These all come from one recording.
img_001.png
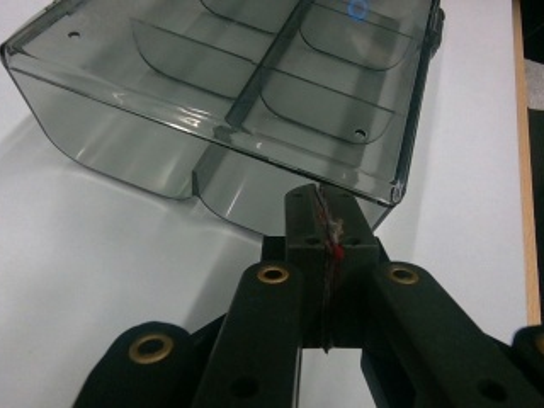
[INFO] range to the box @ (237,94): 17.7 centimeters
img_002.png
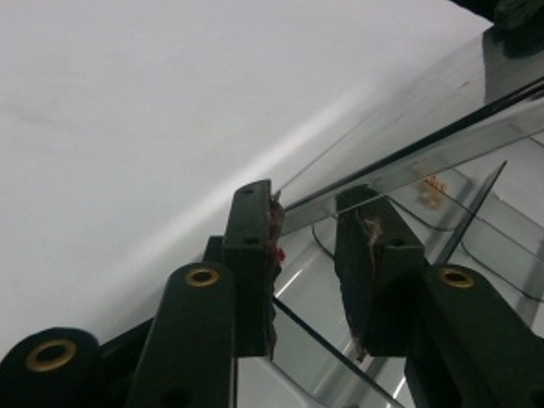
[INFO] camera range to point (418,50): 35.6 centimeters
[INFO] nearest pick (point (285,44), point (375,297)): point (375,297)
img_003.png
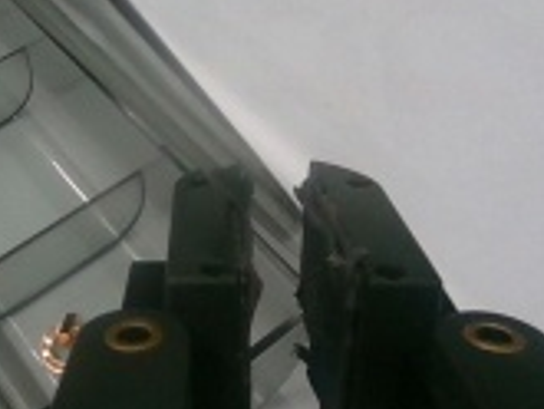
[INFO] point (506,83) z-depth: 24.6 centimeters
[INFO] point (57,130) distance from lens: 21.9 centimeters
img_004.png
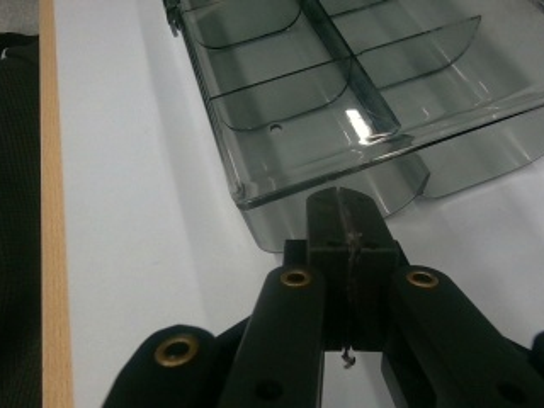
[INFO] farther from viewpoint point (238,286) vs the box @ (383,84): the box @ (383,84)
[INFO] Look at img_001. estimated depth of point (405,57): 20.7 centimeters
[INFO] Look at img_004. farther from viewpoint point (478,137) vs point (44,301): point (44,301)
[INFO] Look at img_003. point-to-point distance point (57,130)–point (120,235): 4.5 centimeters
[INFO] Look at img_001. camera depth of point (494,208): 16.4 centimeters
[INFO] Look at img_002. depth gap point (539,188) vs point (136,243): 5.1 centimeters
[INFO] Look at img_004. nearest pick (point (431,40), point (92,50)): point (431,40)
